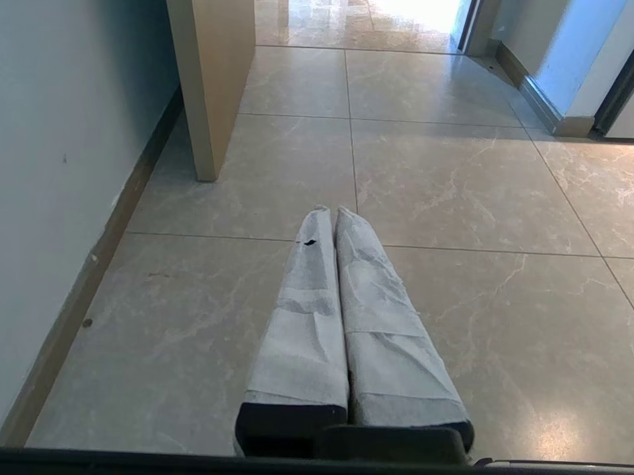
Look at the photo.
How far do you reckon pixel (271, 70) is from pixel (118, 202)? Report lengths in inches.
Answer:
Around 38.8 inches
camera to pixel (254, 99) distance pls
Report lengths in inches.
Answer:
Around 62.1 inches
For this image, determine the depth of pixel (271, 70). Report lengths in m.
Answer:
Around 1.756 meters
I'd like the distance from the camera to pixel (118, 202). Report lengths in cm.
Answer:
Around 103.7 centimeters
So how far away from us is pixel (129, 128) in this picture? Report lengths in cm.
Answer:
Around 108.9 centimeters
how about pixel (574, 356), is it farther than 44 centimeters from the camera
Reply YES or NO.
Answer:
YES
